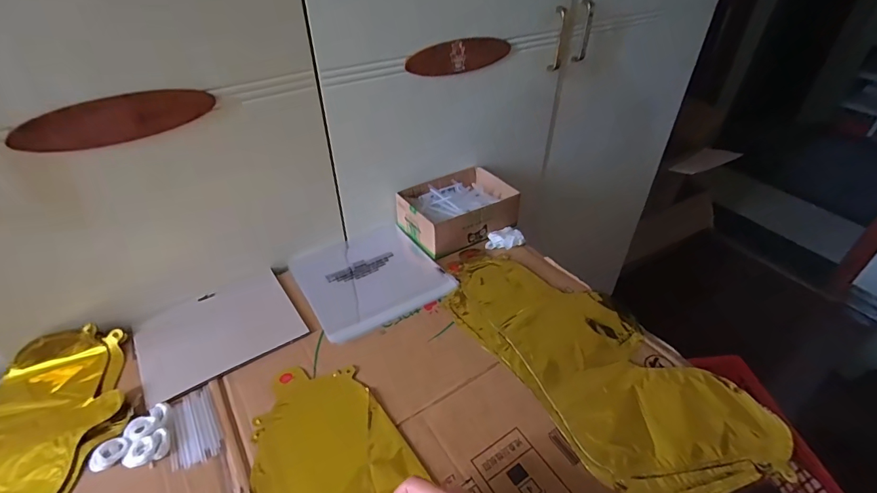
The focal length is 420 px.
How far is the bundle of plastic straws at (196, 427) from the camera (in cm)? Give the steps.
Opposite edges: (196, 390), (197, 464)
Real span: about 8.1 cm
Apparent span = sqrt((197 - 196)^2 + (464 - 390)^2) = 74 px
Depth = focal length * real span / apparent span = 420 * 8.1 / 74 = 46.0 cm
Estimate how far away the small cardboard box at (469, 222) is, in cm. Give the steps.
Opposite edges: (402, 230), (516, 189)
Real span: about 21.4 cm
Apparent span = sqrt((516 - 402)^2 + (230 - 189)^2) = 121 px
Depth = focal length * real span / apparent span = 420 * 21.4 / 121 = 74.3 cm
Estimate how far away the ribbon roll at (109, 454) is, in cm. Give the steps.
Opposite edges: (88, 469), (128, 440)
Real span: about 5.1 cm
Apparent span = sqrt((128 - 88)^2 + (469 - 440)^2) = 49 px
Depth = focal length * real span / apparent span = 420 * 5.1 / 49 = 43.7 cm
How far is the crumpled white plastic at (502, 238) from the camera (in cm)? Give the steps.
Opposite edges: (484, 246), (523, 235)
Real span: about 6.9 cm
Apparent span = sqrt((523 - 484)^2 + (246 - 235)^2) = 41 px
Depth = focal length * real span / apparent span = 420 * 6.9 / 41 = 70.7 cm
